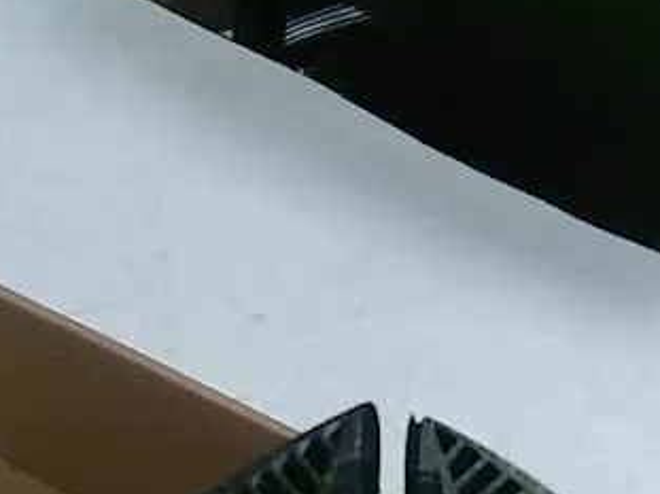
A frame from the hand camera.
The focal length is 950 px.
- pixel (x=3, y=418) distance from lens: 241 mm.
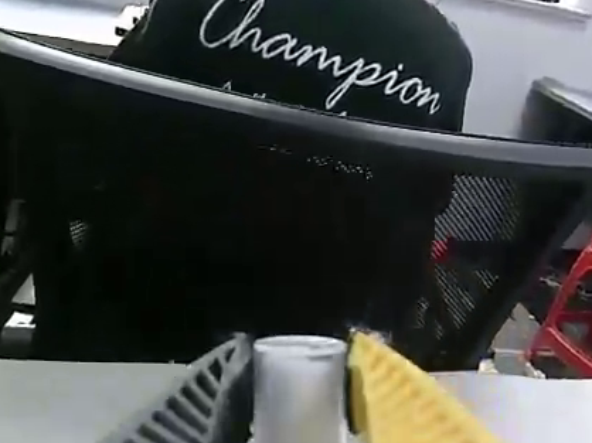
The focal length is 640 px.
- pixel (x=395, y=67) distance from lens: 665 mm.
